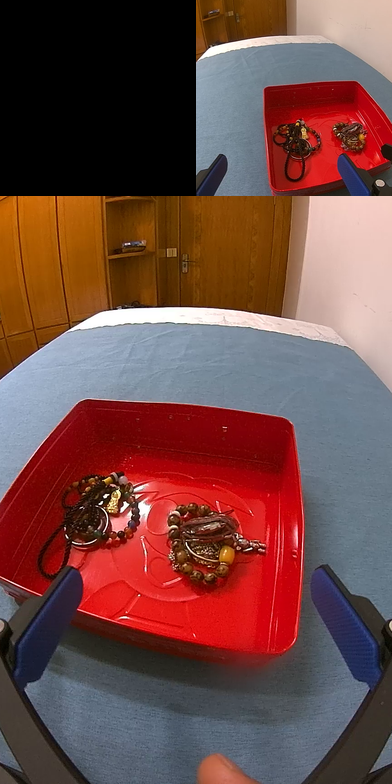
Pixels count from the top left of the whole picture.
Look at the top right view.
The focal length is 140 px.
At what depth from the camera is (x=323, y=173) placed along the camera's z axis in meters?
0.22

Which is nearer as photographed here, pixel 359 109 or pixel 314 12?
pixel 359 109

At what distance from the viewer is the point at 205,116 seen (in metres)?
0.32

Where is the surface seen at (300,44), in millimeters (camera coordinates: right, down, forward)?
(49, -357, 856)

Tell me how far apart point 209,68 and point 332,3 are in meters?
1.03

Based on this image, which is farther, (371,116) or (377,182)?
(371,116)

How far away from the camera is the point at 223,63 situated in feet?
1.98

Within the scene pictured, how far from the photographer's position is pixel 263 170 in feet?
0.70

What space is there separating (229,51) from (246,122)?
0.63 metres

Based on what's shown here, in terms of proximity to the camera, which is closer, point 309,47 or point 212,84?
point 212,84

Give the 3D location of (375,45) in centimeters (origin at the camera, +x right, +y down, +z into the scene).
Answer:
(47.0, -31.2, 63.7)

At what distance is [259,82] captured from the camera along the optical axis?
0.45m

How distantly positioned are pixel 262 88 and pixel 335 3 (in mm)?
966

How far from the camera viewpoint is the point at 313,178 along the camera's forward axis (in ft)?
0.68

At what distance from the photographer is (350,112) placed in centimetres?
34.8

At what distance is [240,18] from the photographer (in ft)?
6.59

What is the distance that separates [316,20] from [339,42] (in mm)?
474
